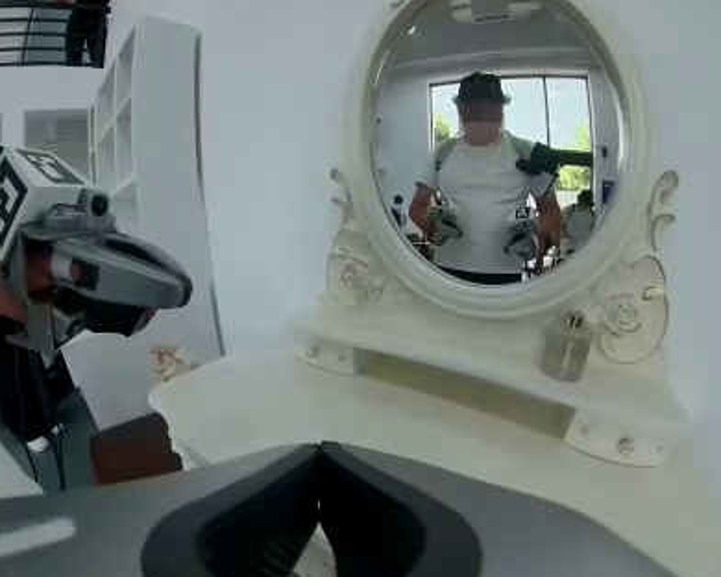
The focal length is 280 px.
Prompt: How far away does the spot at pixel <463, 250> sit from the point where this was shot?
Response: 53.5 cm

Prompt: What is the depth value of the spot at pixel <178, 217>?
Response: 92.5 cm

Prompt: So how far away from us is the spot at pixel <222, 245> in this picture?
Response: 98.7 cm

